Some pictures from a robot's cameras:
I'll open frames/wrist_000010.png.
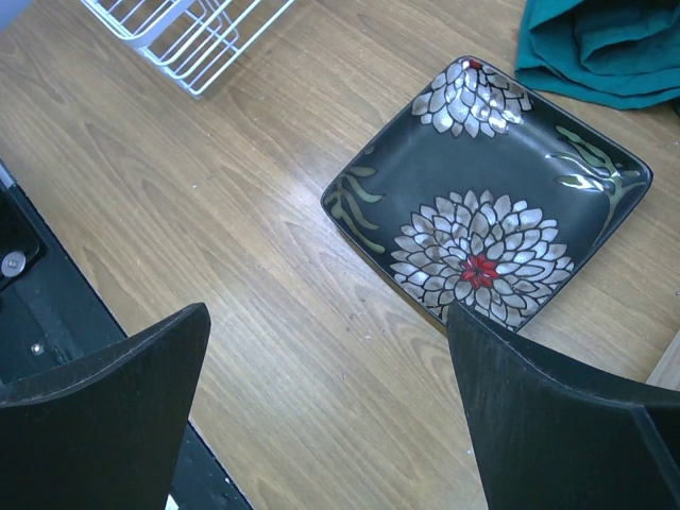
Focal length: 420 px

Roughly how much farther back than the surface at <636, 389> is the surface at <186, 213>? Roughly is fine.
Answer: 35 centimetres
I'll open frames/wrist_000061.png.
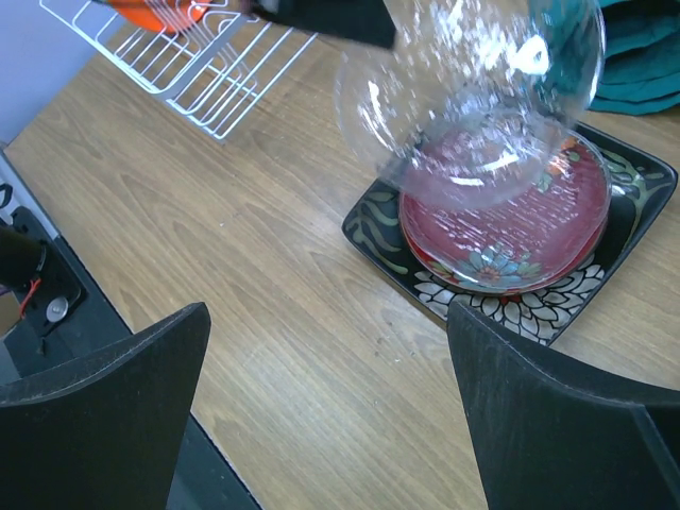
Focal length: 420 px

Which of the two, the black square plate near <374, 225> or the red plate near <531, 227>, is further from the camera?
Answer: the black square plate
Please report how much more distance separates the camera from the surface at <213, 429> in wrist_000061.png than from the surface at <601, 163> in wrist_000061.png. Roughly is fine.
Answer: 6 centimetres
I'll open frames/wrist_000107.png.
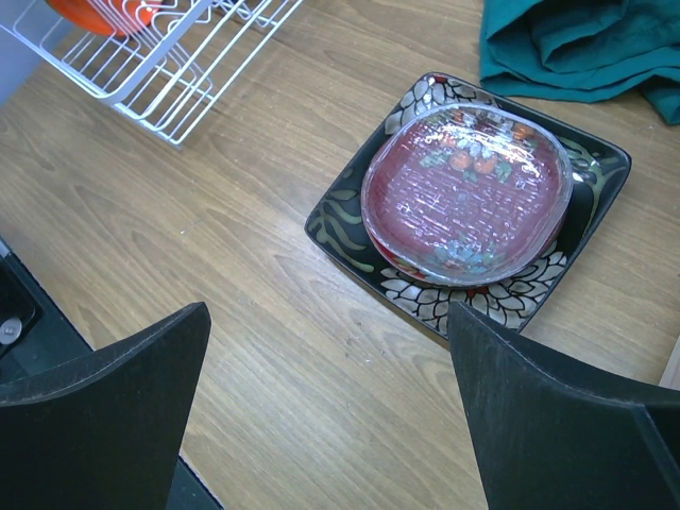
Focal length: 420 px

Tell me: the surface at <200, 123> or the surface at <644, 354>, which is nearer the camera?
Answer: the surface at <644, 354>
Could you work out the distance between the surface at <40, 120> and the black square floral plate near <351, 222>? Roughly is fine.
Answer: 49 centimetres
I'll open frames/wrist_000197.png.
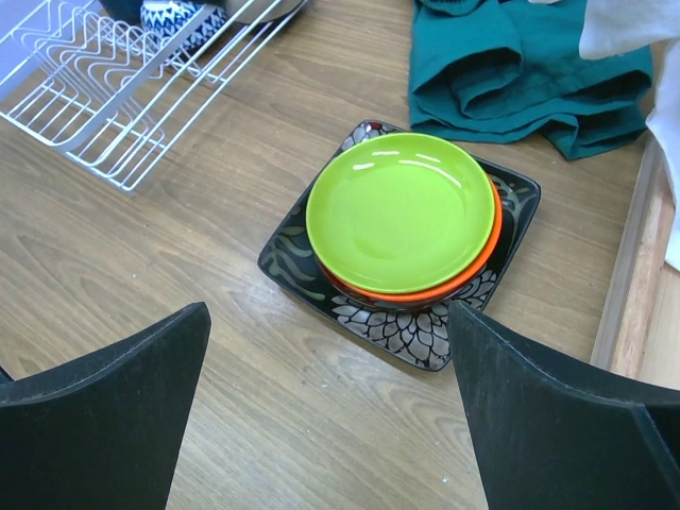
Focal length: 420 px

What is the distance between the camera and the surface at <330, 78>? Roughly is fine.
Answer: 50 centimetres
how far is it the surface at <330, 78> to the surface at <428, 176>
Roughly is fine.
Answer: 22 centimetres
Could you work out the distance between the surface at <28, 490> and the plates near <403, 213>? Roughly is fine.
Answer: 31 centimetres
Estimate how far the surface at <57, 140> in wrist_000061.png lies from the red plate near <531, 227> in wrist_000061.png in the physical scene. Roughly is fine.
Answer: 63 centimetres
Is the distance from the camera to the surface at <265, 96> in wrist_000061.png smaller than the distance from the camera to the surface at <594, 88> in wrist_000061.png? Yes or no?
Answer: no
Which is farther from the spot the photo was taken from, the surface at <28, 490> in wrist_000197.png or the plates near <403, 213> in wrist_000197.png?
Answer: the plates near <403, 213> in wrist_000197.png
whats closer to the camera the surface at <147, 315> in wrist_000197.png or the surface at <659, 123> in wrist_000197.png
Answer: the surface at <659, 123> in wrist_000197.png
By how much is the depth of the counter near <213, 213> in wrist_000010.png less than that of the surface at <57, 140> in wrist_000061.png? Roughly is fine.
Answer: 18 centimetres
